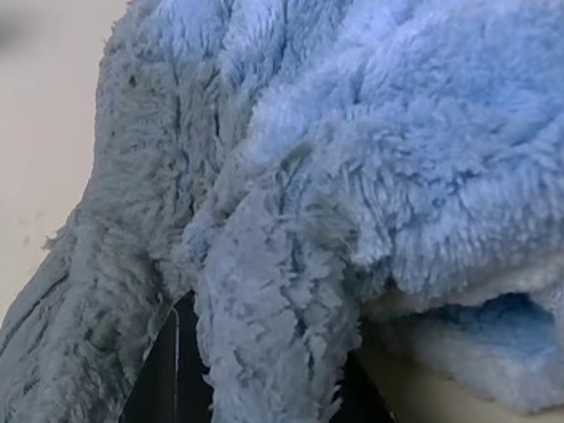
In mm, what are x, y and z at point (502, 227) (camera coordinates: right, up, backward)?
(31, -3, -95)

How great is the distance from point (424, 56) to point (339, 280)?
0.037 metres

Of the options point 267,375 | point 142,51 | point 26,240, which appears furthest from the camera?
point 26,240

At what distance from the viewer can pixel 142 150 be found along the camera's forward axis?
12.4 cm

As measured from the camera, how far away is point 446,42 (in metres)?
0.102

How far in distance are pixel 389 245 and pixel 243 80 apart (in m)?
0.042

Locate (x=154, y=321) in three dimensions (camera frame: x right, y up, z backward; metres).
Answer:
(-0.024, -0.021, -0.115)

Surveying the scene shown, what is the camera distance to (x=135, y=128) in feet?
0.409

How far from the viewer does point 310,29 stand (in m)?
0.116

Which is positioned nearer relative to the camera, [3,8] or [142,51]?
[142,51]

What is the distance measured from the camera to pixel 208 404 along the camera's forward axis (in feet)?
0.302

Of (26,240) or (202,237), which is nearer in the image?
(202,237)

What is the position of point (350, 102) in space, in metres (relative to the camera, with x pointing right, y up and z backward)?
(0.011, 0.017, -0.106)

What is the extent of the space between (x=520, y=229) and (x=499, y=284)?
0.043ft

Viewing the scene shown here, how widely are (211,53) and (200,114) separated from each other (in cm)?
1.1

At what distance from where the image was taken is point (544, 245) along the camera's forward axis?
0.323 feet

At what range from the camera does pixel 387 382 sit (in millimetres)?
130

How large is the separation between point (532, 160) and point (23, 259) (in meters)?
0.139

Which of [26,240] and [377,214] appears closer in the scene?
[377,214]

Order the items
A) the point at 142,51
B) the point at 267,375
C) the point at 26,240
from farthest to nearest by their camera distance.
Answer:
the point at 26,240 > the point at 142,51 > the point at 267,375

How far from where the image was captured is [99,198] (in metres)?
0.125

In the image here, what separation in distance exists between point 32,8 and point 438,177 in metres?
0.188

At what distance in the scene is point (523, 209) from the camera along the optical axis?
94 millimetres
